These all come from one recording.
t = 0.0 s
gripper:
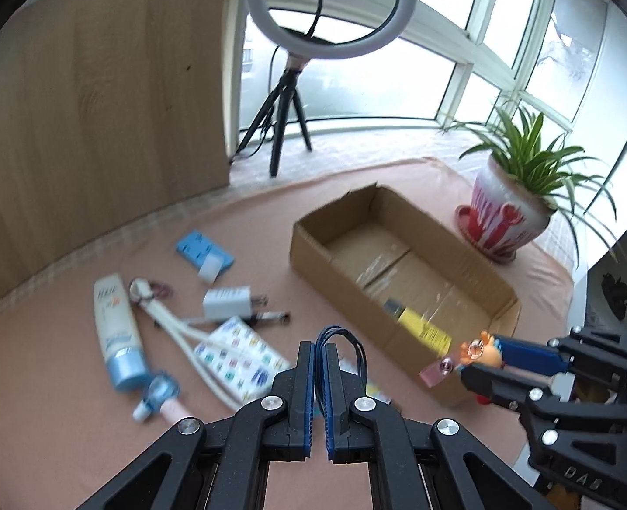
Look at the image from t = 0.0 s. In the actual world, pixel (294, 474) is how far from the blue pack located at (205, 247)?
10.3 inches
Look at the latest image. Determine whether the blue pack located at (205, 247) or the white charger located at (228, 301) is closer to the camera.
the white charger
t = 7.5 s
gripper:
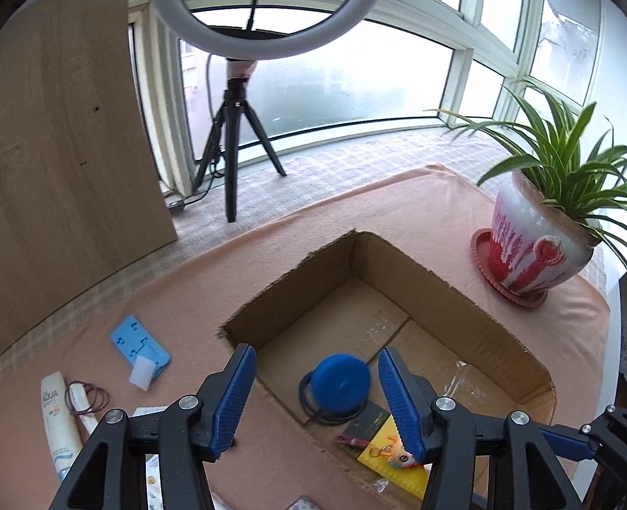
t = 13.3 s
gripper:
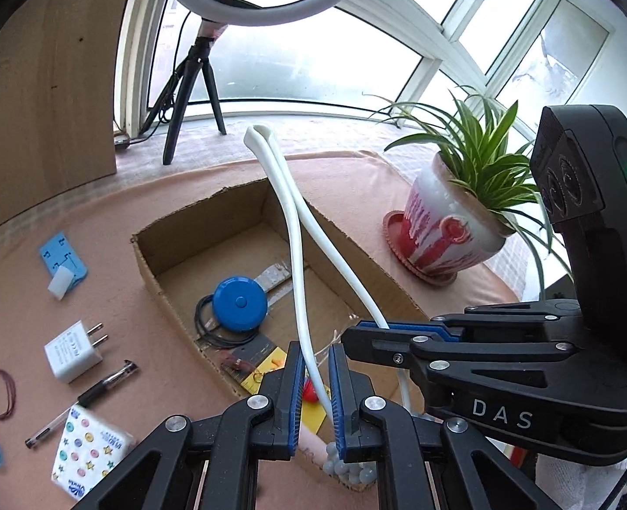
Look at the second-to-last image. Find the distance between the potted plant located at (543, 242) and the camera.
7.9 inches
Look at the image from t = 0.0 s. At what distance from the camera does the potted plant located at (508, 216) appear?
13.0 inches
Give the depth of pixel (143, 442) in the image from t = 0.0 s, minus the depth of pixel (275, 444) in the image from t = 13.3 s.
3.9 inches
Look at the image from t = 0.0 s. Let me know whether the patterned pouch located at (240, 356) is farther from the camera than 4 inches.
yes
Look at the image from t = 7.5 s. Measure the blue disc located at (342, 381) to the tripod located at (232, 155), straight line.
11.1 inches
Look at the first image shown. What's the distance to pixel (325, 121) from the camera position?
24.6 inches
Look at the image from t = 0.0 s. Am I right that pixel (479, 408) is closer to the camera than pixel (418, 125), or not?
yes
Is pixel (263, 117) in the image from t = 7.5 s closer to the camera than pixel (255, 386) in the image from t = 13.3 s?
no
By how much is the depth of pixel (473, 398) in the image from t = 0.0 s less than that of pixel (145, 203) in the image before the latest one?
1.5 inches
